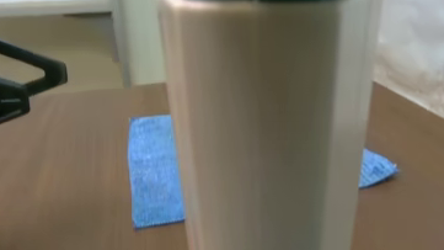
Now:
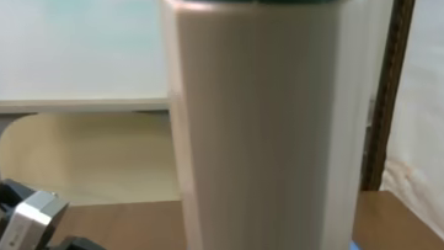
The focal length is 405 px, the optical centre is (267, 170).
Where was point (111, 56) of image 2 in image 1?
out of view
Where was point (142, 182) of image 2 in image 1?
hidden
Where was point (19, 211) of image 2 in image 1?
out of view
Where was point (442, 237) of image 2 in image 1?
[403, 94]
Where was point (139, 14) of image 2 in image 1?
out of view
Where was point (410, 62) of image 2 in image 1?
out of view
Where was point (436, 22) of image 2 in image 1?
out of view
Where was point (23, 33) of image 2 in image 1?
out of view
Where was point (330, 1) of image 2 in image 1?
on the gripper
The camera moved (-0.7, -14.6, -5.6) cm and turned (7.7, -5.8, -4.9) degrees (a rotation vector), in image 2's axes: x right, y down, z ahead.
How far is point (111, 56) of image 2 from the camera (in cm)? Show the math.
In image 1: out of view, so can't triangulate
Estimated depth ≈ 129.0 cm
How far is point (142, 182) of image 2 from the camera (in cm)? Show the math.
In image 1: hidden, so can't triangulate
Estimated depth ≈ 149.5 cm
